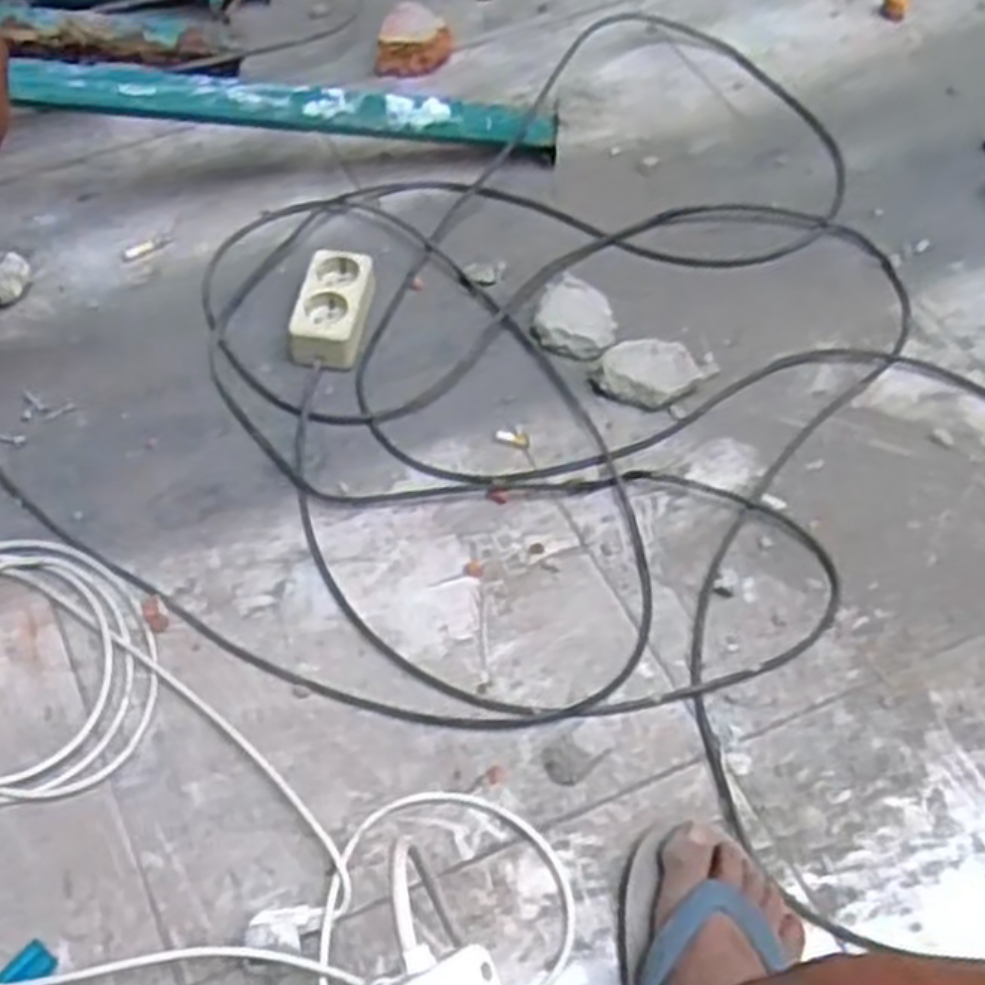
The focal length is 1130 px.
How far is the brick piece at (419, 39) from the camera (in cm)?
118.6
